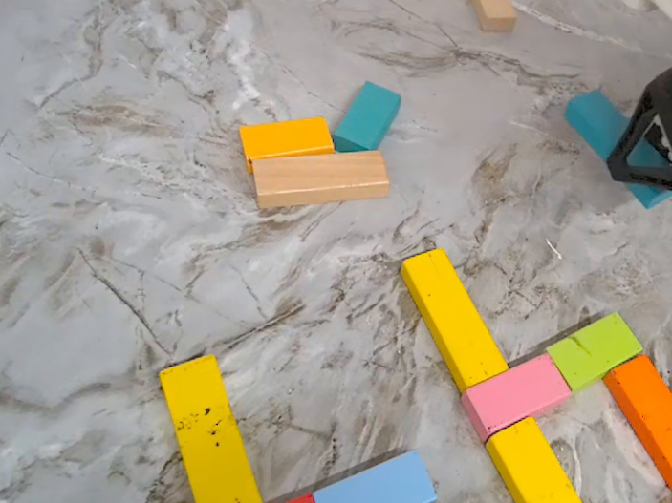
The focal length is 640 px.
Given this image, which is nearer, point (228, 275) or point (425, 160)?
point (228, 275)

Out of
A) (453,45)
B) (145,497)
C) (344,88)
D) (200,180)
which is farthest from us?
(453,45)

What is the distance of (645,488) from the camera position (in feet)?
1.13

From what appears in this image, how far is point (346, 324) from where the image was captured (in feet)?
1.31

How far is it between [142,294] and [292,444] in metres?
0.13

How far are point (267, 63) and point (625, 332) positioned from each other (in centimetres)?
32.7

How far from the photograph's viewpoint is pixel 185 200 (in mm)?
447

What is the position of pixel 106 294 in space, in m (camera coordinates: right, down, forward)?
(-0.130, 0.026, 0.407)

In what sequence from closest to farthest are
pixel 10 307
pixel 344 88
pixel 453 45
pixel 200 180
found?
pixel 10 307 → pixel 200 180 → pixel 344 88 → pixel 453 45

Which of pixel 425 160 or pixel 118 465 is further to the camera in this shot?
pixel 425 160

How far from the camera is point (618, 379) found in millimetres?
367

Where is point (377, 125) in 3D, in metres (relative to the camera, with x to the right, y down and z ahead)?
(0.033, -0.083, 0.473)

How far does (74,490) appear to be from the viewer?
13.61 inches

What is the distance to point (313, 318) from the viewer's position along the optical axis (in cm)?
40.2

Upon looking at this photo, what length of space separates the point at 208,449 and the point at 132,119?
0.786 ft

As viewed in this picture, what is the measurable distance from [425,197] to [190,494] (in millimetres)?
235

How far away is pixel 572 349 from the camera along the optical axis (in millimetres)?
376

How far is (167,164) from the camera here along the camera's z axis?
18.22 inches

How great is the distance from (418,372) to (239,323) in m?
0.11

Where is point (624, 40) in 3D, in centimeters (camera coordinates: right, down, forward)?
(26.6, -18.1, 56.5)

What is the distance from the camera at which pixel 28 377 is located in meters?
0.38

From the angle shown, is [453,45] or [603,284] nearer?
[603,284]

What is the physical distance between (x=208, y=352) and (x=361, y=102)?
0.677 ft
